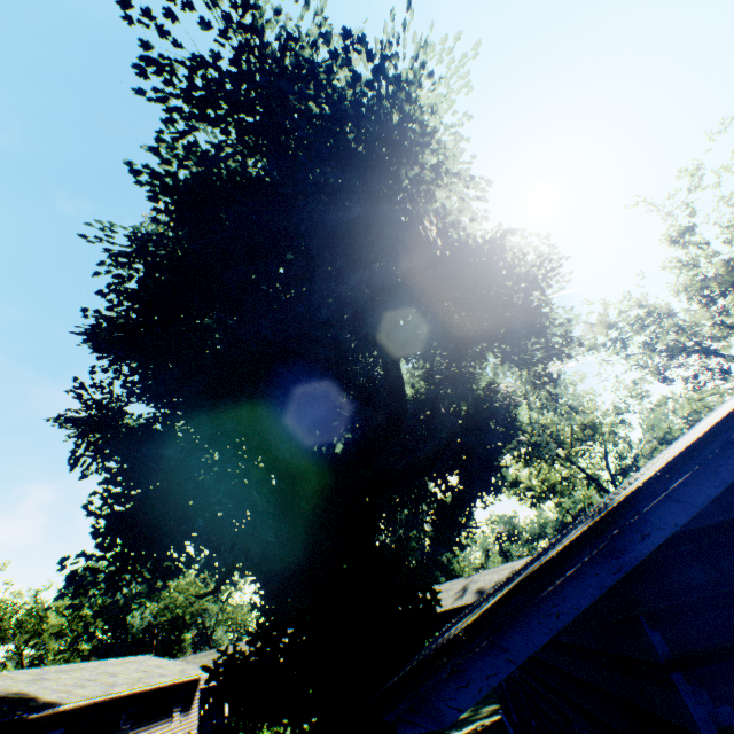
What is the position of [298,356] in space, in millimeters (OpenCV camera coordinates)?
(-2747, -439, 14773)

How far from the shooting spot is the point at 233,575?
17672 millimetres

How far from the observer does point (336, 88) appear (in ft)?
33.8

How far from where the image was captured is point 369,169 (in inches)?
362

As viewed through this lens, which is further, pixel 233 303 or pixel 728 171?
pixel 728 171

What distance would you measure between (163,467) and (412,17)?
57.5ft

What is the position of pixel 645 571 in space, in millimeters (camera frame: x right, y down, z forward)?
(1476, 1087, 1948)

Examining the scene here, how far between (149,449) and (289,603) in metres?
10.5

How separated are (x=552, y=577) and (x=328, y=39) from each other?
32.6 feet

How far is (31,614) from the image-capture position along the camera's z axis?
49750 mm

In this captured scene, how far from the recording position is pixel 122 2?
8906 millimetres

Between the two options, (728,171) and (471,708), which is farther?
(728,171)

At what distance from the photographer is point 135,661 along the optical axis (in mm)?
27844

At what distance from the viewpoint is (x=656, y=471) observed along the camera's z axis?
1655 millimetres

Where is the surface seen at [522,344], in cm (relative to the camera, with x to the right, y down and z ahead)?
(695, -100, 1641)

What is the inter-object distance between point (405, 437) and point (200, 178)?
16.0m

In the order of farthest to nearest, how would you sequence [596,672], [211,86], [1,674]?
[1,674] > [211,86] > [596,672]

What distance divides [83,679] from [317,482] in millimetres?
20585

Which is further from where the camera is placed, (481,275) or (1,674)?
(1,674)

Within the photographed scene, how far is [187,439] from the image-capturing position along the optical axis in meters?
15.9

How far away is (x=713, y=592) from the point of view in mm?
1851

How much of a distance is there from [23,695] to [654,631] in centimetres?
2814

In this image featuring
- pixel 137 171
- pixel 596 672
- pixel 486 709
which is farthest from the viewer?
pixel 486 709
